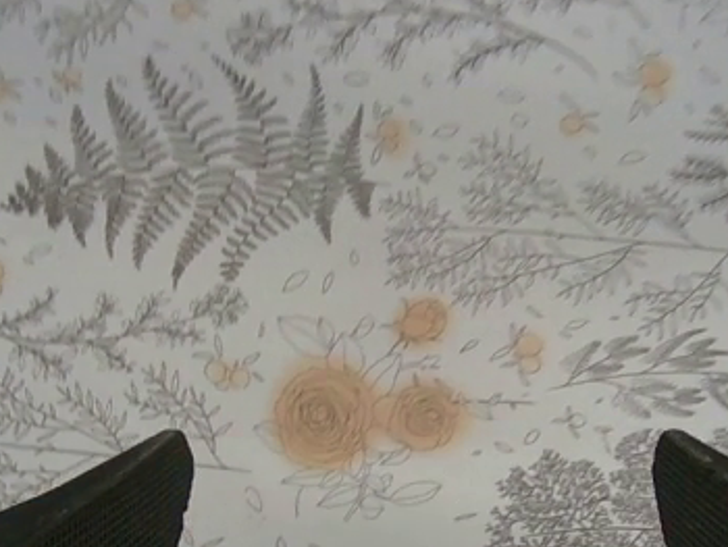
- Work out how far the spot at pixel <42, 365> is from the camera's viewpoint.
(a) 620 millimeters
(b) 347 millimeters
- b
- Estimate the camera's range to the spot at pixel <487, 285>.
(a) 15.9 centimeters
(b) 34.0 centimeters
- b
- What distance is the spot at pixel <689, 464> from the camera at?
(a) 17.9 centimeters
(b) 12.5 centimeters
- b
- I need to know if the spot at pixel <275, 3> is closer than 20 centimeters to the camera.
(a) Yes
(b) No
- b
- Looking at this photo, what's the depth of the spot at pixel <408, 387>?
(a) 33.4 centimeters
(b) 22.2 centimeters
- a
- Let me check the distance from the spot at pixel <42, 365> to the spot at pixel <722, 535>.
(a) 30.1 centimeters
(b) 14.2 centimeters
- a
